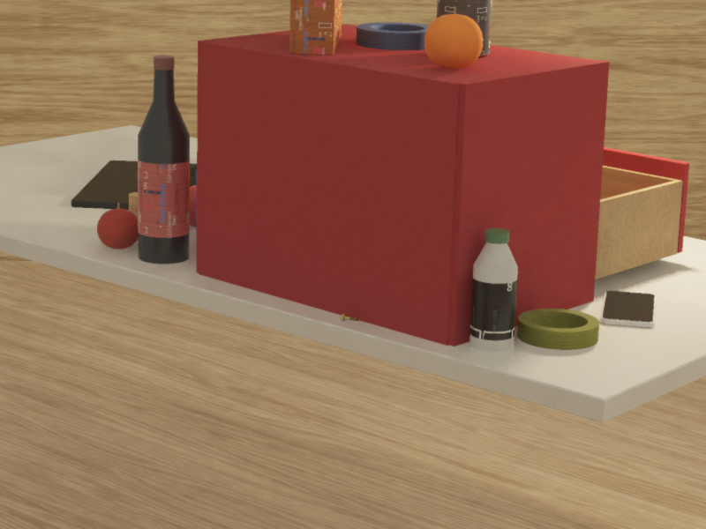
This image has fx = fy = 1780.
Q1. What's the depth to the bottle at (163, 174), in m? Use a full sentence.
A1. In camera coordinates, the bottle at (163, 174) has a depth of 2.58 m.

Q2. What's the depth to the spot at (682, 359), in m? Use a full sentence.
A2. In camera coordinates, the spot at (682, 359) has a depth of 2.24 m.

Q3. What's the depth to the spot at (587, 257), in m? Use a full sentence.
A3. In camera coordinates, the spot at (587, 257) has a depth of 2.45 m.

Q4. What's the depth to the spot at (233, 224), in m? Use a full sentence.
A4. In camera coordinates, the spot at (233, 224) has a depth of 2.50 m.

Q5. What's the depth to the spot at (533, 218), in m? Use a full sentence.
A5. In camera coordinates, the spot at (533, 218) has a depth of 2.34 m.

